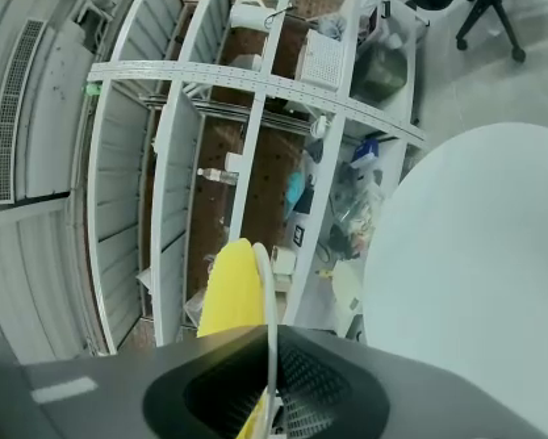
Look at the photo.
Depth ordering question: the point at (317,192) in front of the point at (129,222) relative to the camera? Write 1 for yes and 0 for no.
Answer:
1
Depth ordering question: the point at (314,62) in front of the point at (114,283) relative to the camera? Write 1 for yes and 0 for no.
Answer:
1
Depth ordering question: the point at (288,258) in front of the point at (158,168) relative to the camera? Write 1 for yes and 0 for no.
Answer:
0
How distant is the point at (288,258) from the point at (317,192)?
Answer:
0.415 m
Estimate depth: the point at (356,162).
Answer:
1.300 m
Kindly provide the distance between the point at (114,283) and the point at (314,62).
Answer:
1.890 m
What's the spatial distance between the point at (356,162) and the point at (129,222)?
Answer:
1.733 m
